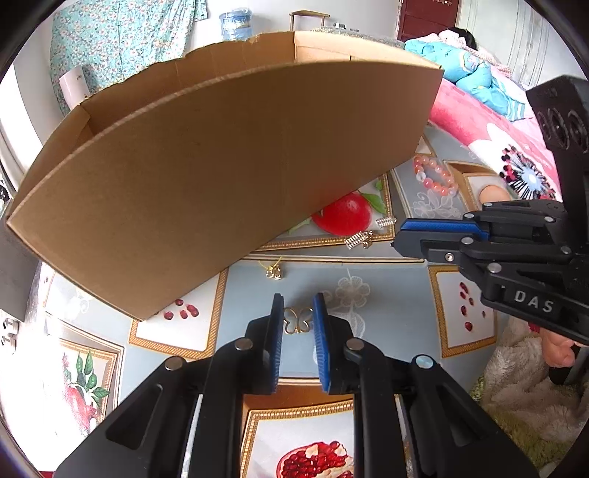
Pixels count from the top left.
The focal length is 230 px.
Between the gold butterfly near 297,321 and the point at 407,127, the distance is 0.175 m.
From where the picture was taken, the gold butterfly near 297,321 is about 0.127 m away.
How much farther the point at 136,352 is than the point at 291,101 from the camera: 0.033 m.
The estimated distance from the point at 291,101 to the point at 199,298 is 0.123 m.
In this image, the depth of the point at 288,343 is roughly 0.120 m.
